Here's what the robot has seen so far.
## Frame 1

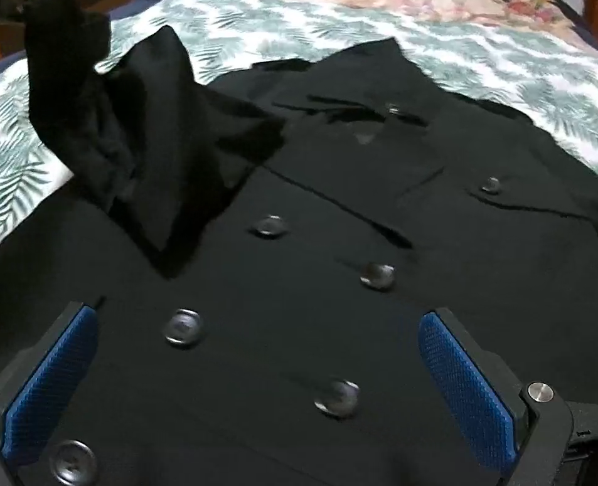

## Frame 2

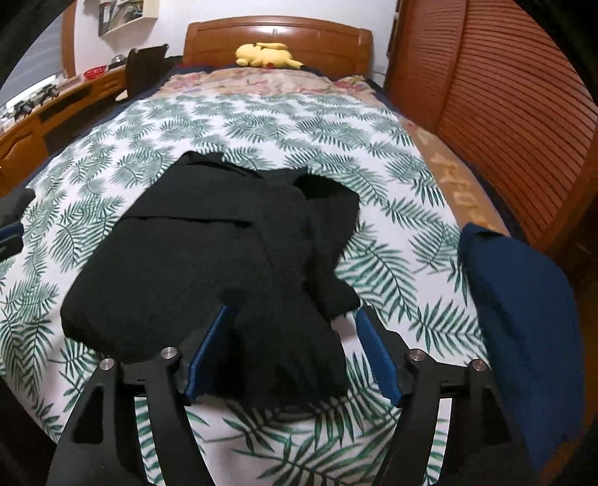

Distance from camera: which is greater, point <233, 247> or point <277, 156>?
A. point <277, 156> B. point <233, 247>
A
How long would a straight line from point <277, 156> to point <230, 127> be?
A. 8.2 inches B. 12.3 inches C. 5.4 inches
A
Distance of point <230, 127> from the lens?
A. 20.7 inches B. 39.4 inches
A
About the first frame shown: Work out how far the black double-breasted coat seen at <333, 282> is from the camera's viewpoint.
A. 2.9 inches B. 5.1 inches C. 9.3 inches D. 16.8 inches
C
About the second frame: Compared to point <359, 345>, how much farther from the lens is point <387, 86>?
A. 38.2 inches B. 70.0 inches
A
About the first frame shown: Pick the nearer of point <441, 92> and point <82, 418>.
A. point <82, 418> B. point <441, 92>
A
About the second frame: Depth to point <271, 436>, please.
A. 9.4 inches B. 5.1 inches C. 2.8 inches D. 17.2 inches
B
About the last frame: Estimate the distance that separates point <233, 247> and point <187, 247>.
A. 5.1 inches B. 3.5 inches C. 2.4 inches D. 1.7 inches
D
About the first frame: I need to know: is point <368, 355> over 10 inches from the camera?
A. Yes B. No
B
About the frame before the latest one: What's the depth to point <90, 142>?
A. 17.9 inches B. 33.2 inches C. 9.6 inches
C
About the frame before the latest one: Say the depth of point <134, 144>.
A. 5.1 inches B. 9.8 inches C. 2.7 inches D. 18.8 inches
B
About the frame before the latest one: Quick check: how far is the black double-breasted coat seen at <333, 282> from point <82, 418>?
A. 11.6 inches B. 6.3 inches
B
